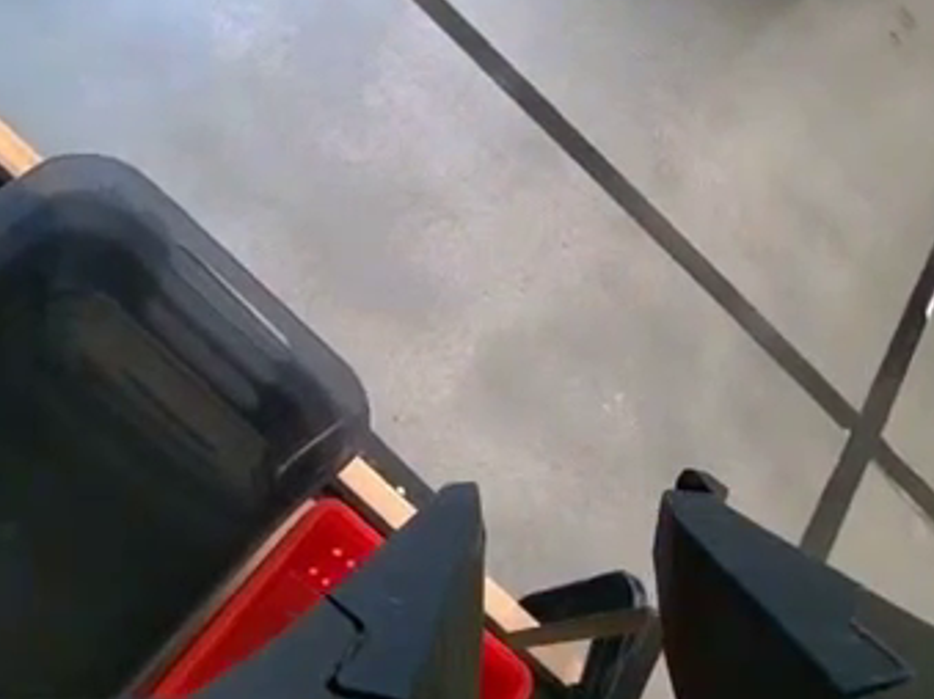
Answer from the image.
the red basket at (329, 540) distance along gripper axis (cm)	20.7
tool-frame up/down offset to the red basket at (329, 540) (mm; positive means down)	131
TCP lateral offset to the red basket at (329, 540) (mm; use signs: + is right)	-74
